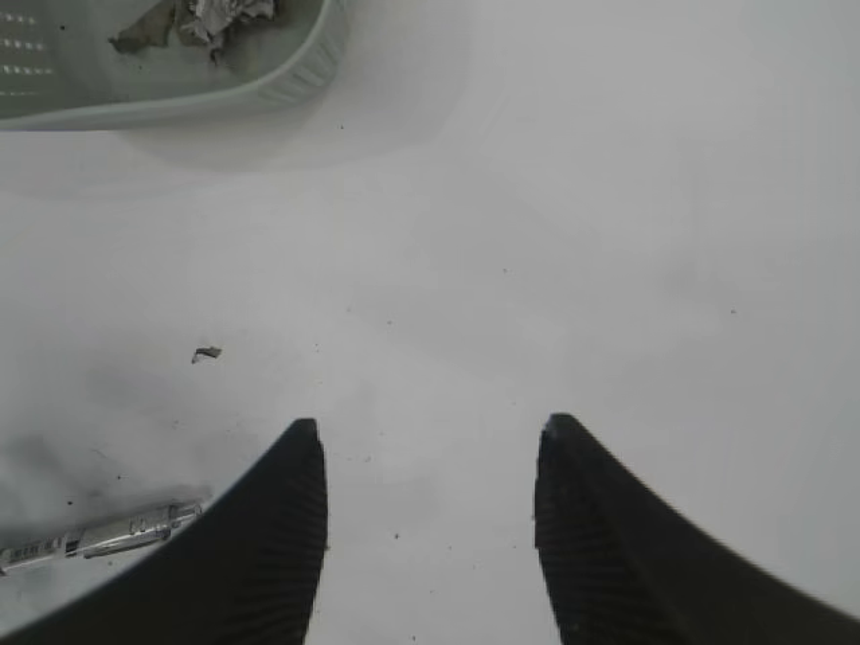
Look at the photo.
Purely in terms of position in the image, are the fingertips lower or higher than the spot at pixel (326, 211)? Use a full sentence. The fingertips are lower in the image.
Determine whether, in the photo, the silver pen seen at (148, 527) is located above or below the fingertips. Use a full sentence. In the photo, the silver pen seen at (148, 527) is below the fingertips.
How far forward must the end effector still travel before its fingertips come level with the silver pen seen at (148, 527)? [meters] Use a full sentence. The forward distance from the fingertips along the gripper's axis to the silver pen seen at (148, 527) is 0.134 meters.
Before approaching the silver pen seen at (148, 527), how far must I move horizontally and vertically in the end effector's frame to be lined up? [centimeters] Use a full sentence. To center the silver pen seen at (148, 527) on the tool axis, the gripper moves 12.4 centimeters to the left and 14.6 centimeters down.
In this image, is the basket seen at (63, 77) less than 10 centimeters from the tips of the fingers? no
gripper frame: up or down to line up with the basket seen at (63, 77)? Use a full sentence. To aim directly at the basket seen at (63, 77), the end effector must shift, in its own frame, up.
